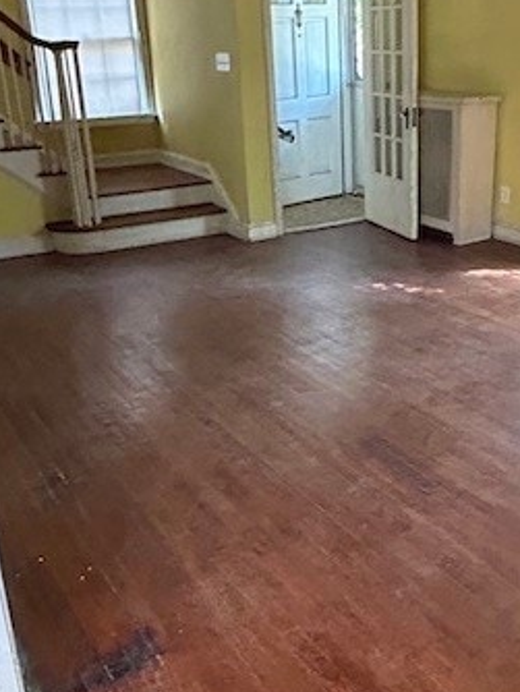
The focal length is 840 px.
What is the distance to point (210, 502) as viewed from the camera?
303 cm

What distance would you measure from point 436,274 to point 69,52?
3.17m

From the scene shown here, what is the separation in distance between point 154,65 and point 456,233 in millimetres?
3544

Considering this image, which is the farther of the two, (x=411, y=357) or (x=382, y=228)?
(x=382, y=228)

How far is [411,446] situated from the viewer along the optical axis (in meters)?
3.31

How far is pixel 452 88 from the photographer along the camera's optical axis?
6.48 meters

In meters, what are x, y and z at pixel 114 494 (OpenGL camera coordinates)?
(-0.51, -0.53, -3.14)

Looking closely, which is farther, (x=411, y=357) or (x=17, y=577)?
(x=411, y=357)

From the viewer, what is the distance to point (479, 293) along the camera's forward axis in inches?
201

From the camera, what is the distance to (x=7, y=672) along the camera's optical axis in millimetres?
1936

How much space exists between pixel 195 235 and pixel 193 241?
0.14 metres

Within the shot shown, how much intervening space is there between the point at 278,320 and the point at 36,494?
204 centimetres

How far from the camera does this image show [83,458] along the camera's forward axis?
3.41 meters

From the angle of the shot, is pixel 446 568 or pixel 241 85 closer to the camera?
pixel 446 568

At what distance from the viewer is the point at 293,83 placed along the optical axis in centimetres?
757

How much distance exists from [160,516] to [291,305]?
237 centimetres

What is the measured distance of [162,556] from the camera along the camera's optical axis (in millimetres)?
2734

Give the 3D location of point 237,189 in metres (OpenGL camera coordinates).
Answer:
(-0.16, 1.24, -6.70)

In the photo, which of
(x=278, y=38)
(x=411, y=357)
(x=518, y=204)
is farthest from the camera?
(x=278, y=38)

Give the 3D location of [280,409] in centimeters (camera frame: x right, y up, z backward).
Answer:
(10, -28, -373)

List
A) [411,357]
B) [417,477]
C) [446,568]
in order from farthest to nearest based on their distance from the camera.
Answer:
[411,357]
[417,477]
[446,568]

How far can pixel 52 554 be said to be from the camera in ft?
9.19

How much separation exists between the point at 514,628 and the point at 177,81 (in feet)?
20.9
